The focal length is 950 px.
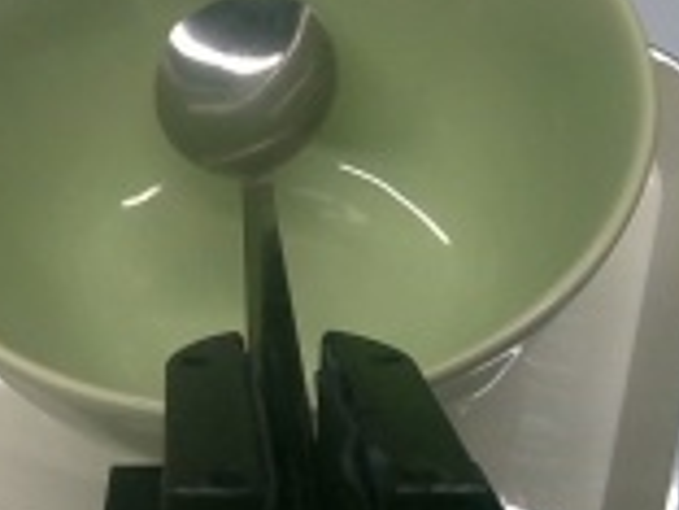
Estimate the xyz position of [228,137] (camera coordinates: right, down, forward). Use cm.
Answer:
(-2.3, -2.3, 19.1)

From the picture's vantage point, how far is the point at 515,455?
0.600ft

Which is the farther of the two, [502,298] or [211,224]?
[211,224]

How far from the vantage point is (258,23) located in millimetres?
191

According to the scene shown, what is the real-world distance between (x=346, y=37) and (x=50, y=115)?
2.47 inches

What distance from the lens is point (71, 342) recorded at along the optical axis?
17.7 centimetres

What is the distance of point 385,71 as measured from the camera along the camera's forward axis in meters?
0.203

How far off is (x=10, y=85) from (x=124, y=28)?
0.091 ft

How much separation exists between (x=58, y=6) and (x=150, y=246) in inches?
1.99

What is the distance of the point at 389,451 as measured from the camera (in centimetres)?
8.1

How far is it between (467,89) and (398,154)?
22 millimetres

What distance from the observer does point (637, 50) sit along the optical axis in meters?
0.151

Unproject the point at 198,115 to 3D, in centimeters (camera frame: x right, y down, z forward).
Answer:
(-2.9, -2.8, 19.0)

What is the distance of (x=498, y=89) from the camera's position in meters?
0.186

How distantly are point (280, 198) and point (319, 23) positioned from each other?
3.8 cm

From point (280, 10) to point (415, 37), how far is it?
1.07 inches

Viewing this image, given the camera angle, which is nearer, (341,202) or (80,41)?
(80,41)

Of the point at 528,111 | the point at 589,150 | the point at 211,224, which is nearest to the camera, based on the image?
the point at 589,150

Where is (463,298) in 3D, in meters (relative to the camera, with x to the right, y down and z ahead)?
(0.024, 0.009, 0.191)

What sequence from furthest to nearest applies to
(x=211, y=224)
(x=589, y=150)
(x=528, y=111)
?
(x=211, y=224), (x=528, y=111), (x=589, y=150)

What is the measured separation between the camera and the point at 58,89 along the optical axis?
0.185 m

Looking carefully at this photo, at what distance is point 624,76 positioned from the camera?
15.2cm

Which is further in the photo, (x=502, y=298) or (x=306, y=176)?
(x=306, y=176)
